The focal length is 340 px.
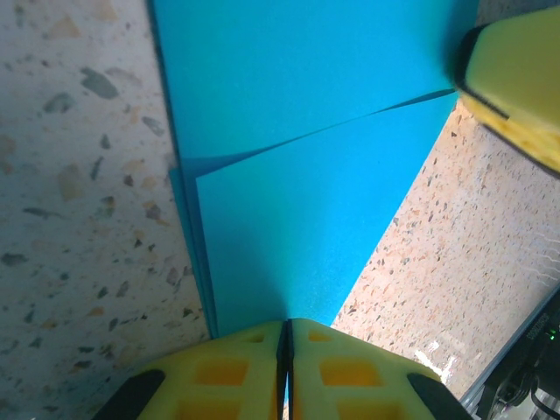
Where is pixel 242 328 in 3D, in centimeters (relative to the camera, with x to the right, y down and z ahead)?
(-0.9, 2.8, 8.1)

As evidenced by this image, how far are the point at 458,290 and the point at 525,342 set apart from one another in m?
0.238

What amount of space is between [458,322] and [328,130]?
167 millimetres

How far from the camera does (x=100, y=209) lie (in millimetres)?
54

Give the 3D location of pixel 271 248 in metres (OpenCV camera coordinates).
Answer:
(-0.002, 0.009, 0.079)

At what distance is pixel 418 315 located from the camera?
5.96 inches

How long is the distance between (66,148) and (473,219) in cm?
16.0

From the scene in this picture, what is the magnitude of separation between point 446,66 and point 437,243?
6.9 cm

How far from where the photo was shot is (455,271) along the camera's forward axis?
0.161 metres

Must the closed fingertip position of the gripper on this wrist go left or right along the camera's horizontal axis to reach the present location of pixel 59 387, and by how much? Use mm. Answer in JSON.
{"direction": "left", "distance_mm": 40}

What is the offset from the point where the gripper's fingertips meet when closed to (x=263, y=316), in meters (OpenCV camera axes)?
(-0.005, -0.007, -0.008)

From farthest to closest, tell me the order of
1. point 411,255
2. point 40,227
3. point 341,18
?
point 411,255 → point 341,18 → point 40,227

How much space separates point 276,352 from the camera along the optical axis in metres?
0.070

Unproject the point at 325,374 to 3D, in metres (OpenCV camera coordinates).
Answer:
(0.009, 0.034, 0.070)

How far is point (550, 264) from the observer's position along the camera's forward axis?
12.24 inches

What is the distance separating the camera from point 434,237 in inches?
5.28

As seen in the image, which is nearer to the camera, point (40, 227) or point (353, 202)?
point (40, 227)

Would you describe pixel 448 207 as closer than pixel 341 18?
No

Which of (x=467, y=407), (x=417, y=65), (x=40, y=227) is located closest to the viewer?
(x=40, y=227)

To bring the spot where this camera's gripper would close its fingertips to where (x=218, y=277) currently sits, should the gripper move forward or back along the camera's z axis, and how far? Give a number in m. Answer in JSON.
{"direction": "back", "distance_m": 0.021}

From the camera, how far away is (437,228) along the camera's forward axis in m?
0.133

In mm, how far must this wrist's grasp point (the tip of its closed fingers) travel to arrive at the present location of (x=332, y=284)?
20

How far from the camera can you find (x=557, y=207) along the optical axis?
253mm

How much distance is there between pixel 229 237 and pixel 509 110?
0.076m

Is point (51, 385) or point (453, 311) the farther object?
point (453, 311)

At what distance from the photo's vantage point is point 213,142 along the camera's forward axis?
6.1 centimetres

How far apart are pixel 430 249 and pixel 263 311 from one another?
3.27 inches
